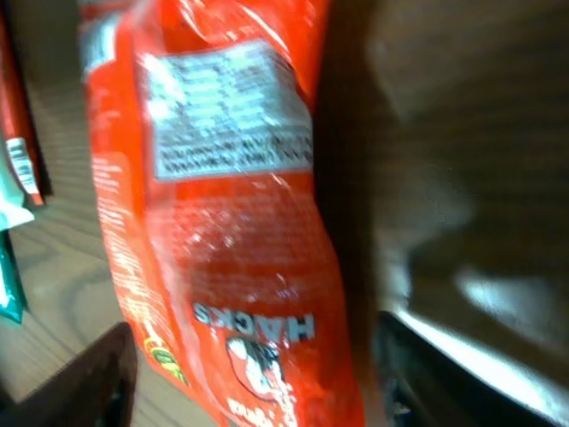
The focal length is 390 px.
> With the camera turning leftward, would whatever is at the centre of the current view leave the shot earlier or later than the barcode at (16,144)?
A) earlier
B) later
A
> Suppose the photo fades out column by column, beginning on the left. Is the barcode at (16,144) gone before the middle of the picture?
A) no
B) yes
B
